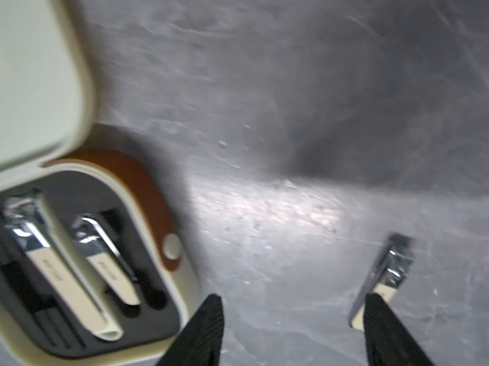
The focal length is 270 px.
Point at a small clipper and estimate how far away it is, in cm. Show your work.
Position in the image: (93, 240)
Edges: (76, 219), (133, 284)
Apparent size = √((133 - 76)² + (284 - 219)²) = 86 px
True size ≈ 4.2 cm
Depth = focal length · true size / apparent size = 270 · 4.2 / 86 = 13.2 cm
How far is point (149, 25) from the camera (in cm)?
12.1
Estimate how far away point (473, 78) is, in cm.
12.3
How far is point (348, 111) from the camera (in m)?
0.13
